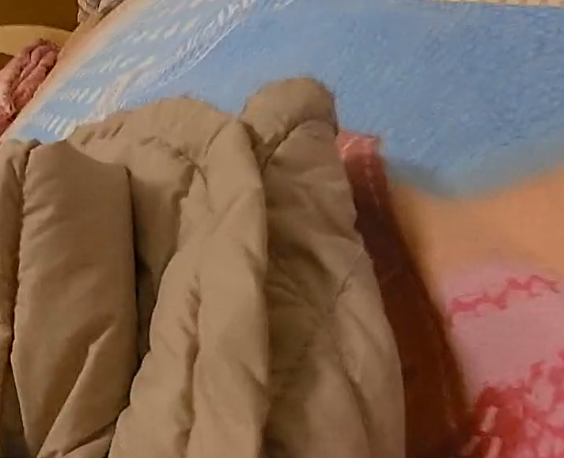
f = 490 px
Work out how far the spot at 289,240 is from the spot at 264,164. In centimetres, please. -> roughly 2.1 centimetres
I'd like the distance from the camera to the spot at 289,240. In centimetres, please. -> roughly 9.6 centimetres
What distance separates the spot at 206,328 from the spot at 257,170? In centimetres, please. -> roughly 3.5 centimetres
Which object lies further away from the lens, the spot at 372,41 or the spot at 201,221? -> the spot at 372,41
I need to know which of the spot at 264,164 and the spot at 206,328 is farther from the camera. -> the spot at 264,164
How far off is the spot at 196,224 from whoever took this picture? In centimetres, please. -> roughly 9.7 centimetres
